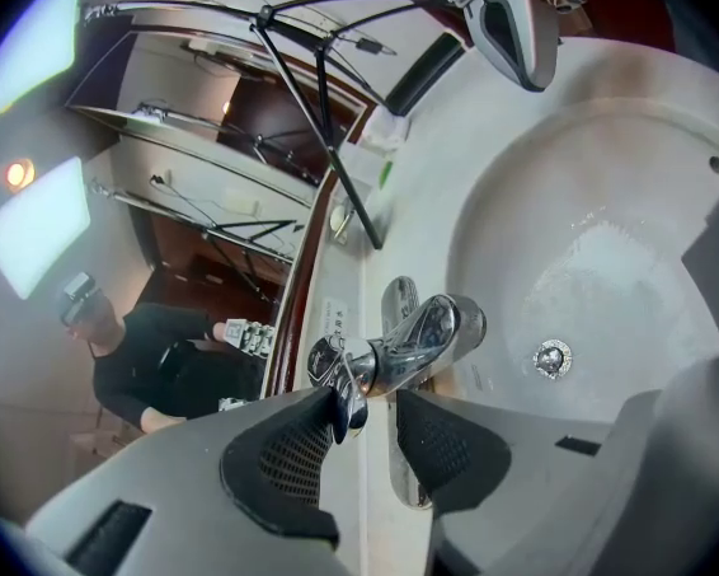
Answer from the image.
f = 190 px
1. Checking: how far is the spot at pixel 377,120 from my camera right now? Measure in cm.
45.4 centimeters
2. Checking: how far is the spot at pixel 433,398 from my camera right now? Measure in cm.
7.7 centimeters
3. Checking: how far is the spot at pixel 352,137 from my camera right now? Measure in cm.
45.8 centimeters
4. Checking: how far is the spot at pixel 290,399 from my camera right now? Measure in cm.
7.7 centimeters
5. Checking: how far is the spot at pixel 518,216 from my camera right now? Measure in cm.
20.4 centimeters
